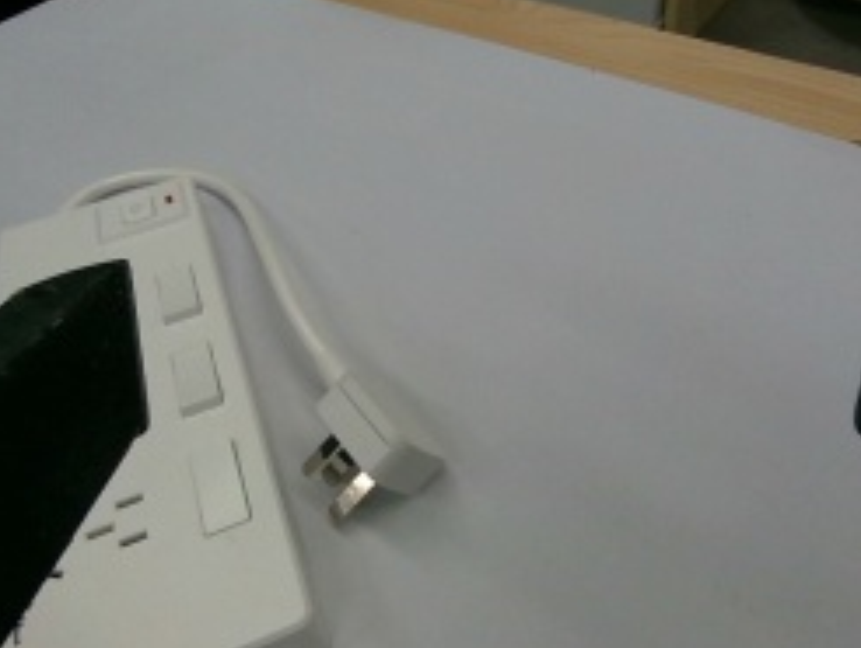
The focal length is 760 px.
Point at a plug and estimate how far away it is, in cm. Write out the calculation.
Pixel: (376, 453)
Endpoints: (326, 397), (386, 487)
Size in pixels = √((386 − 326)² + (487 − 397)²) = 108 px
Real size ≈ 3.3 cm
Distance = focal length × real size / size in pixels = 760 × 3.3 / 108 = 23.2 cm
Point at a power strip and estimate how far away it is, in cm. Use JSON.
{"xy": [176, 579], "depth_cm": 20.3}
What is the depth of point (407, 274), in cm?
31.6
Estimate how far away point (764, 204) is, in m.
0.330
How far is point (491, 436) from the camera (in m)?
0.256
